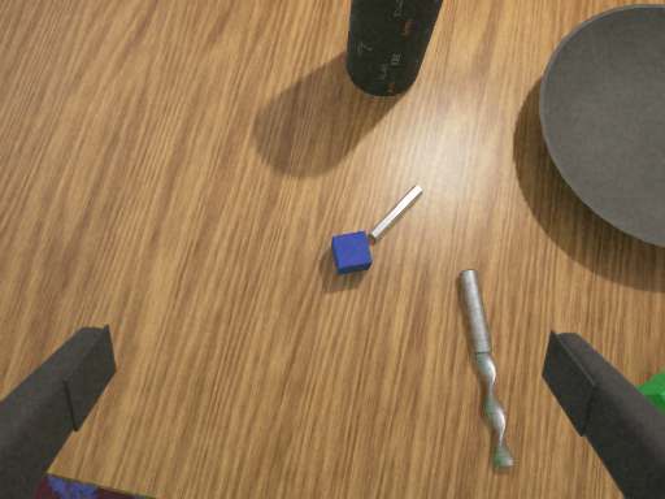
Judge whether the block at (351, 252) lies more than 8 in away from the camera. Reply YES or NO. YES
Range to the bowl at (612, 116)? 36.3 cm
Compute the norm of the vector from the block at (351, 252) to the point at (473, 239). 8.7 cm
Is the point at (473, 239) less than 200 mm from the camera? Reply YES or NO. NO
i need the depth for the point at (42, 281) 32.3 cm
